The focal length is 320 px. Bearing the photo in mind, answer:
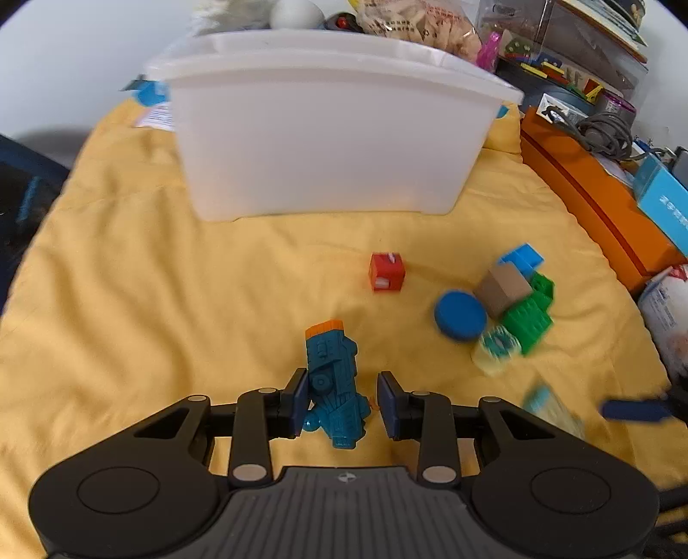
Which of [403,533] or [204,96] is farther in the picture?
[204,96]

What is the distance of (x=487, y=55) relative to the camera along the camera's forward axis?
0.361 metres

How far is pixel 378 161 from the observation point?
23.0 centimetres

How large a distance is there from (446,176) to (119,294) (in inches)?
10.75

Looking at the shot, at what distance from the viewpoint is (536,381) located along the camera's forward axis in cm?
19.5

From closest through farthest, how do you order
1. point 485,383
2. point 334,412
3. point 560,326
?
point 334,412, point 485,383, point 560,326

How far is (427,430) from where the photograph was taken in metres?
0.078

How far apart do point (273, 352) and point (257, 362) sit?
11mm

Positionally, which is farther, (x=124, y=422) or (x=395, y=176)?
(x=395, y=176)

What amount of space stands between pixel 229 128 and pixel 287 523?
0.709 ft

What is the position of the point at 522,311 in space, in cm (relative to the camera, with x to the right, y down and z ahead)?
(12.9, 0.5, 20.7)

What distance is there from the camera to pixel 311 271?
0.226 metres

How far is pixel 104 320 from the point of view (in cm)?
16.6

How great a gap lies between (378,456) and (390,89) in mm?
223

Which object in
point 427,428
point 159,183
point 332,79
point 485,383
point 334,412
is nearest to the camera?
point 427,428

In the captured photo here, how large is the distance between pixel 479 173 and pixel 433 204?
0.420 ft

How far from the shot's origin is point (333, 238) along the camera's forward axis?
9.71 inches

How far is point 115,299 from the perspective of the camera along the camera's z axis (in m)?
0.176

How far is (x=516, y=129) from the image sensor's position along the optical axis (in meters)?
0.346

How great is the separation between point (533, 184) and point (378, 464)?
15.51 inches

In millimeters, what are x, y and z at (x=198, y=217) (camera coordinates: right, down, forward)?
(-120, -72, 241)

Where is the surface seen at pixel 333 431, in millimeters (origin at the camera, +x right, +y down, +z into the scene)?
(-5, 56, 135)

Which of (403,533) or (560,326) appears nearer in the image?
(403,533)
